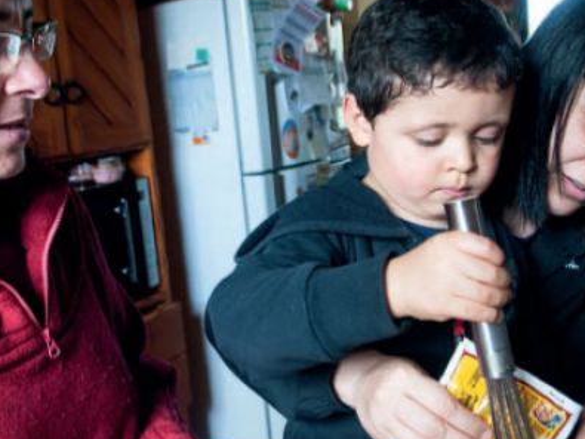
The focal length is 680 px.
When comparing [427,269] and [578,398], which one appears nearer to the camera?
[427,269]

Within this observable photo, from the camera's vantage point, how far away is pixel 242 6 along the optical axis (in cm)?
211

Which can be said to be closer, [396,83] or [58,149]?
[396,83]

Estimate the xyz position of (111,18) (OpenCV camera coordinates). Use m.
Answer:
(-0.55, -0.61, 2.07)

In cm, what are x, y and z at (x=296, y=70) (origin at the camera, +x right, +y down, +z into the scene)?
(1, -50, 231)

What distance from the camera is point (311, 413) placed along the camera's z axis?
2.27 feet

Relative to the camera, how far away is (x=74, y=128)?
1911mm

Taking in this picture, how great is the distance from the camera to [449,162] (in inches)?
26.6

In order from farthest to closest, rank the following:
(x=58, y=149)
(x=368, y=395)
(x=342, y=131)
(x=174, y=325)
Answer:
(x=342, y=131)
(x=174, y=325)
(x=58, y=149)
(x=368, y=395)

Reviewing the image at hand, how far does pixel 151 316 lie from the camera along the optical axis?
2123 millimetres

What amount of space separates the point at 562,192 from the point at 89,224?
61 centimetres

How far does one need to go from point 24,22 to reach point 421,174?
0.46 m

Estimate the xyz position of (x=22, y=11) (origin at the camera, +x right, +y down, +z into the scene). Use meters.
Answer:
(-0.29, -0.22, 0.73)

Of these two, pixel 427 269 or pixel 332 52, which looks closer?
pixel 427 269

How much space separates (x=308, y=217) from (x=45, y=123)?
134cm

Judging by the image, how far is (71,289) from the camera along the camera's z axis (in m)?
0.82

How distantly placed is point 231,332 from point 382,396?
0.48ft

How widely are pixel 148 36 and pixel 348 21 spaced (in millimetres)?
1335

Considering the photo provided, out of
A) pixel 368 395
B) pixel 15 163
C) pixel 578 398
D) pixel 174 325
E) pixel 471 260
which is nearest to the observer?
pixel 471 260

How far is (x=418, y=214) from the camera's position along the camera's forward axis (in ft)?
2.45

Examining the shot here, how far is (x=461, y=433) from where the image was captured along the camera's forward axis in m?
0.57

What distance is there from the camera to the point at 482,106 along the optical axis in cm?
67

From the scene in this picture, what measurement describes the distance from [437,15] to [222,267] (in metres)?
1.73
